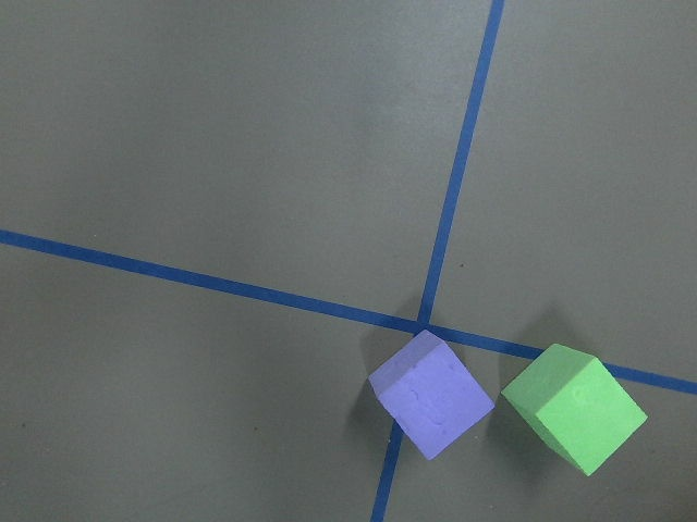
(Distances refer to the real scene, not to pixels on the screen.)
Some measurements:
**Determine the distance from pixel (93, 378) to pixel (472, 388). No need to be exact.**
approx. 280 millimetres

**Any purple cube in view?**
yes

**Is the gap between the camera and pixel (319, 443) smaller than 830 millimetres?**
yes

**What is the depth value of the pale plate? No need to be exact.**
This image doesn't seem to have a pale plate in it.

